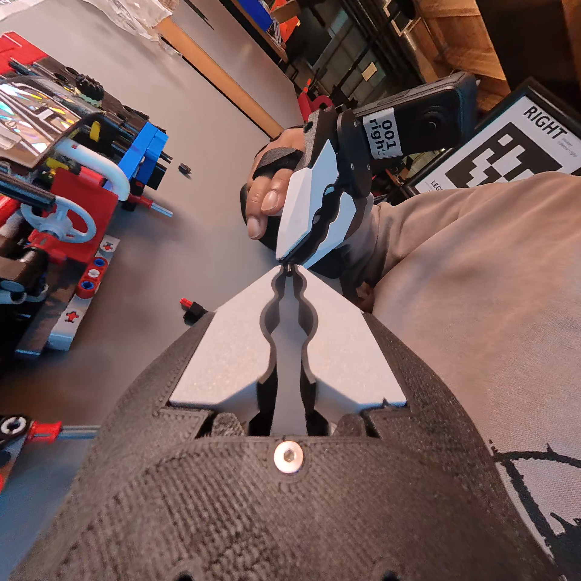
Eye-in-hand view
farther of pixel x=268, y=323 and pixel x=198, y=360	pixel x=268, y=323
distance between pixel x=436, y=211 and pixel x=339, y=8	626.7 centimeters
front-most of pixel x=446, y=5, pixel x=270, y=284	pixel x=270, y=284
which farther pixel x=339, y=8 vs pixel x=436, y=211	pixel x=339, y=8
